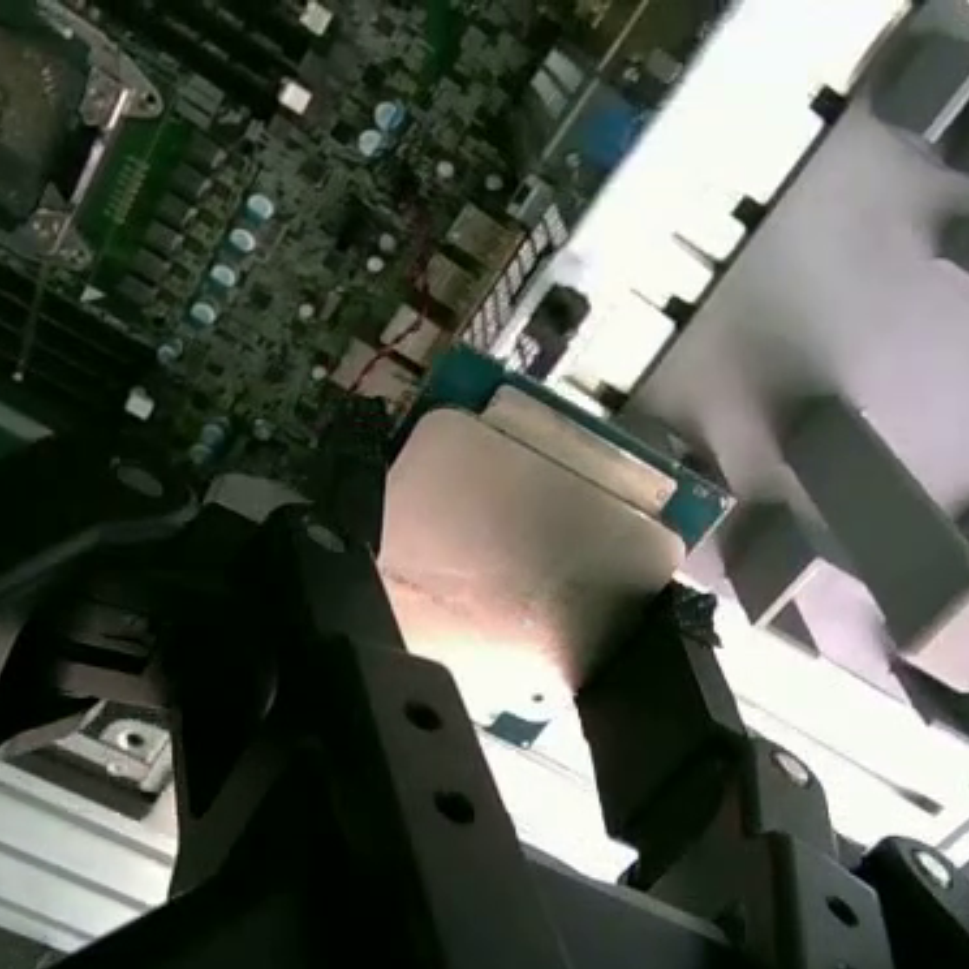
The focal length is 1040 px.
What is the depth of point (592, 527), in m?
0.139
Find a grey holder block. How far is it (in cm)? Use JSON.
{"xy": [957, 623], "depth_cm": 27.1}
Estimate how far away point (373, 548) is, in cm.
11.7
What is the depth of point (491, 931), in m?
0.069
